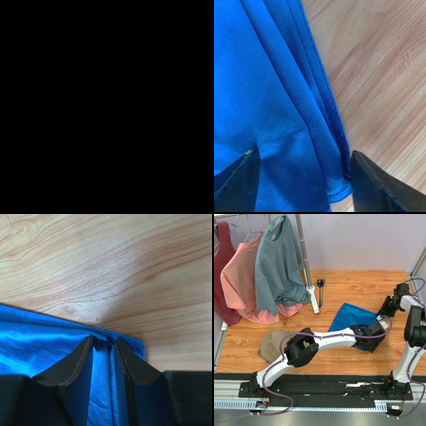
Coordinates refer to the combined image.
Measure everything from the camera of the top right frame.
If I'm looking through this camera, how far away is the spot at pixel x=260, y=82? (Unit: inches)

5.6

From where the camera stands, is the spot at pixel x=214, y=195 or the spot at pixel x=223, y=43 closer?

spot at pixel x=214, y=195

At what distance from the camera does the spot at pixel x=397, y=69 appear? (Unit: inches)

6.1

Please estimate how far the spot at pixel x=397, y=69 lies from the spot at pixel x=317, y=85. (Unit: inches)

1.7

What's the z-distance of the spot at pixel x=299, y=4 from the camera? (Unit: inches)

5.5

What distance separates the spot at pixel x=317, y=85 from the camera? (Unit: inches)

5.8

How far away from the viewer does the spot at pixel x=293, y=55 sit? (Unit: inches)

5.6

